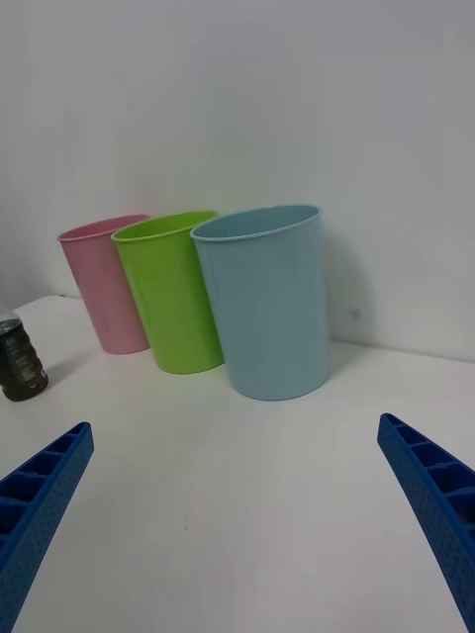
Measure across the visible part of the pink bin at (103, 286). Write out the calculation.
Actual span ≈ 25.2 cm
Edges: (102, 221), (104, 351)
Span in the image = √((104 - 102)² + (351 - 221)²) = 130 px
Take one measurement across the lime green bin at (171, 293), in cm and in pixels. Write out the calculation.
Actual span ≈ 26.1 cm
Edges: (163, 215), (171, 373)
Span in the image = √((171 - 163)² + (373 - 215)²) = 158 px
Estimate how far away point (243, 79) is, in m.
0.52
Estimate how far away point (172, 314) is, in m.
0.57
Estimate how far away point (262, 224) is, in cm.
55.9
